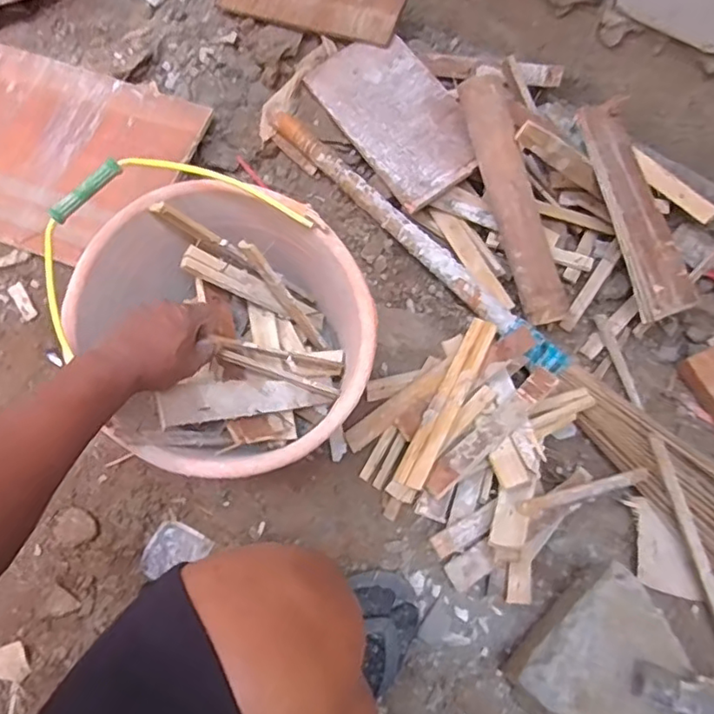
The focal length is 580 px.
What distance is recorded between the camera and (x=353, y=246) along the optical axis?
89.0 centimetres

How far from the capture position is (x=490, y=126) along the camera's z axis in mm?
802

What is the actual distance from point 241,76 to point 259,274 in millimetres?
504

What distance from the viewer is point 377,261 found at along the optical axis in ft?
2.901

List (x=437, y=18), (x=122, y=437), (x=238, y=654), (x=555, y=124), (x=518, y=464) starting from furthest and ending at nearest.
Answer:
(x=437, y=18) > (x=555, y=124) > (x=518, y=464) > (x=122, y=437) > (x=238, y=654)

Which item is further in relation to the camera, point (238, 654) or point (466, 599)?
point (466, 599)

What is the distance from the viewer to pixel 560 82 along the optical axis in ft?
3.059

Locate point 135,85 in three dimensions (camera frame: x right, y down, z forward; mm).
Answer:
(-353, -432, 929)

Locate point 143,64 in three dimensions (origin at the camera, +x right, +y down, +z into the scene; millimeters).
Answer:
(-358, -491, 981)

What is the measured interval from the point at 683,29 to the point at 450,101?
0.316 metres

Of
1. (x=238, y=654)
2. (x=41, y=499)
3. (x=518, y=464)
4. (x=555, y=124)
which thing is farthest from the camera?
(x=555, y=124)

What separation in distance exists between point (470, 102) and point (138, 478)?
2.213 ft

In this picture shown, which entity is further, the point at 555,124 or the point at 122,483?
the point at 555,124

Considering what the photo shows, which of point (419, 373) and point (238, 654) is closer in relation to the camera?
point (238, 654)

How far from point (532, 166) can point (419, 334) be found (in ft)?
1.158

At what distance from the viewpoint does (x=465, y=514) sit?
0.708m

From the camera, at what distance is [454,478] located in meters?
0.692

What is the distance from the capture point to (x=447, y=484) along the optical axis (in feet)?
2.264

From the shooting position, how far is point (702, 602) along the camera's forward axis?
70.6 centimetres

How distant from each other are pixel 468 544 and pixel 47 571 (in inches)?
20.39

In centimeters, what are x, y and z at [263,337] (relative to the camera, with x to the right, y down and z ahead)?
(-11.4, -2.4, 71.4)

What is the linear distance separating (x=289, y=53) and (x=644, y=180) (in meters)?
0.606

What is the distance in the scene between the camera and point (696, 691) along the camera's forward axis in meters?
0.555
